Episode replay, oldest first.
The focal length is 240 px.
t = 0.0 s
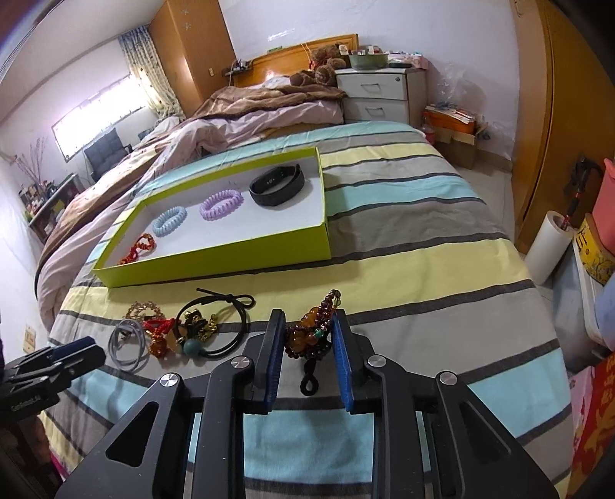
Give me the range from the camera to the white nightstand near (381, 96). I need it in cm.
around 94.3cm
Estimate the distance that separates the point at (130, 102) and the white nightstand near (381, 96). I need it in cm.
around 280.0cm
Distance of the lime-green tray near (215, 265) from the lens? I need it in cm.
around 18.2cm
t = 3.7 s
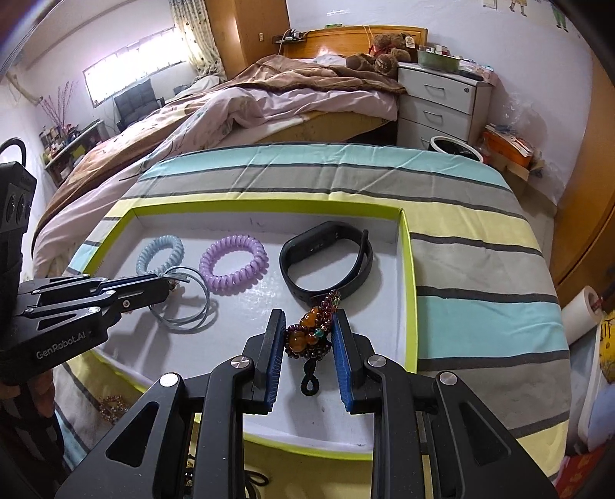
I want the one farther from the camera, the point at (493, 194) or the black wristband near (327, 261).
the point at (493, 194)
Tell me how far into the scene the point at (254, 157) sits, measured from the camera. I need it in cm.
around 29.4cm
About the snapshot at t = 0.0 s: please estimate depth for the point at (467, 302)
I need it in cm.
around 12.6cm
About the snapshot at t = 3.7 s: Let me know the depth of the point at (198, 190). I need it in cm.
around 27.0cm
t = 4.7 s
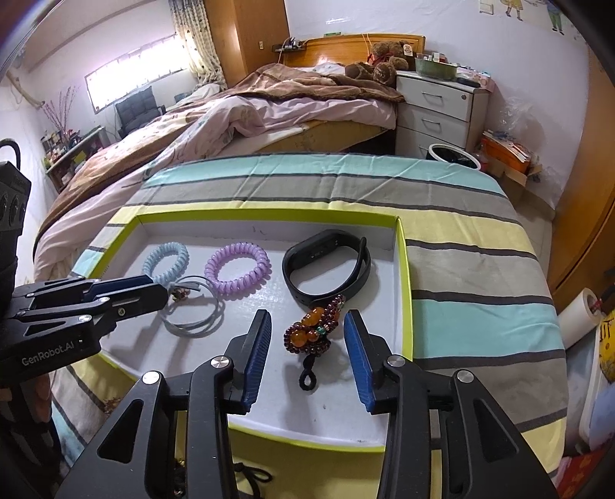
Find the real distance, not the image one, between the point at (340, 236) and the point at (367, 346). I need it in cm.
around 10.2cm
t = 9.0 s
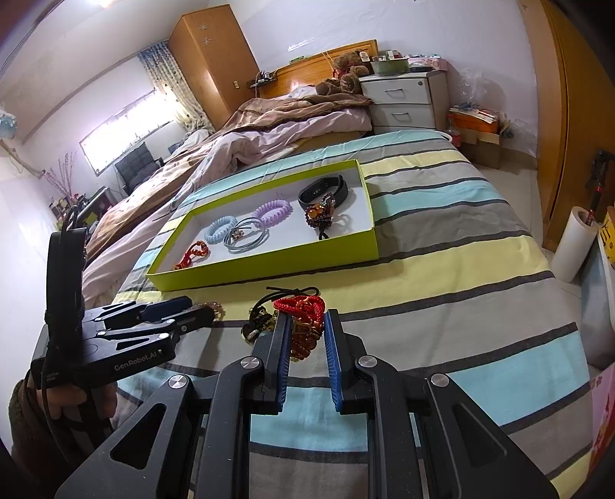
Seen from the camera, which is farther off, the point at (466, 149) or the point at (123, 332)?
the point at (466, 149)
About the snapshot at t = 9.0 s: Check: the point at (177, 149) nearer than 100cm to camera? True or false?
false
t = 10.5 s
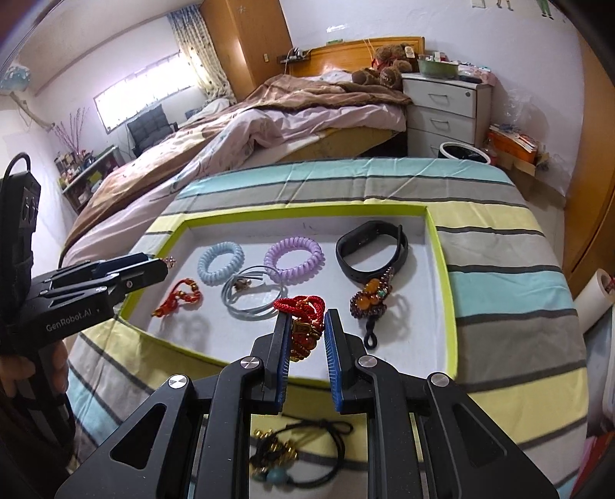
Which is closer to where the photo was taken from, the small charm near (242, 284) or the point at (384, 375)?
the point at (384, 375)
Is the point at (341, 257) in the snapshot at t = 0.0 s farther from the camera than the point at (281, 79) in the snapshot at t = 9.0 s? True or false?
false
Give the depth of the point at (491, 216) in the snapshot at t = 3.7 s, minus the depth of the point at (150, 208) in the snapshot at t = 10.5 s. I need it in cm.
-38.9cm
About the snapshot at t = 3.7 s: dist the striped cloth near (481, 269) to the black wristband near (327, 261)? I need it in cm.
around 12.3cm
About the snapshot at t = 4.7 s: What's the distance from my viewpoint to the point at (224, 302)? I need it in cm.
around 16.8cm
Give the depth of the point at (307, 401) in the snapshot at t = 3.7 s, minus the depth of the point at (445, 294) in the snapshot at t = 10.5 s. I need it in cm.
-2.1cm
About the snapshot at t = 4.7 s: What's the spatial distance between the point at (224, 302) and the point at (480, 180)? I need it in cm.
around 32.7cm
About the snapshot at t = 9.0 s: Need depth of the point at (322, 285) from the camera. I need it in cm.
around 20.0cm
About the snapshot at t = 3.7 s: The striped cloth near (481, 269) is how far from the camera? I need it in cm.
around 14.7cm
